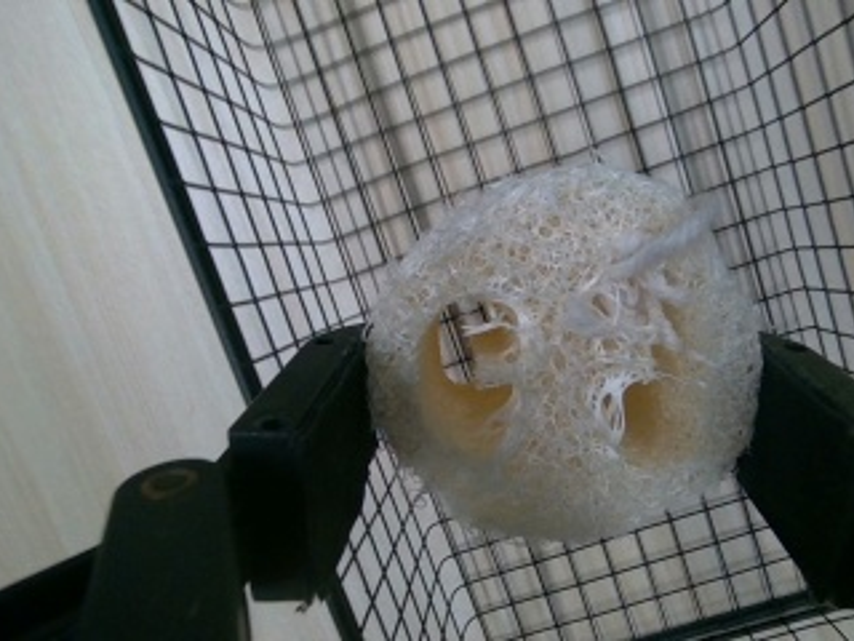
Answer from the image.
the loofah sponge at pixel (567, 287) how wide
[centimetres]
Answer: approximately 5.3 centimetres
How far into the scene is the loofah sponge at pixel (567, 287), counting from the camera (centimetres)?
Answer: approximately 7.0 centimetres
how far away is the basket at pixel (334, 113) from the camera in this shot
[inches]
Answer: approximately 7.5 inches
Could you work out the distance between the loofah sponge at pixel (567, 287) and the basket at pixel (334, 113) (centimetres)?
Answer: approximately 14.9 centimetres
